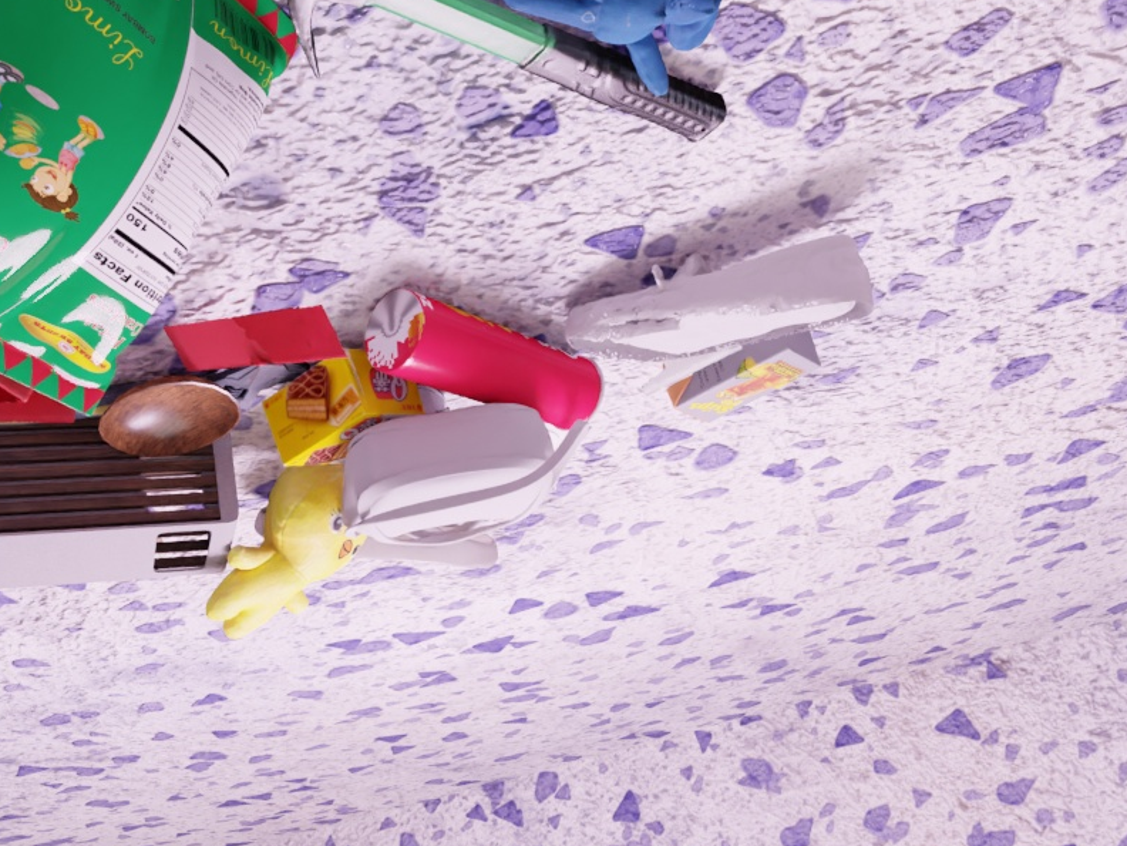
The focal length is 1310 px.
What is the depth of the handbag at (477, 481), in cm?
113.8
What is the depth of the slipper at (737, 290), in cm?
104.6
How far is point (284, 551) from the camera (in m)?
1.15
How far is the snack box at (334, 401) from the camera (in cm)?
110.4
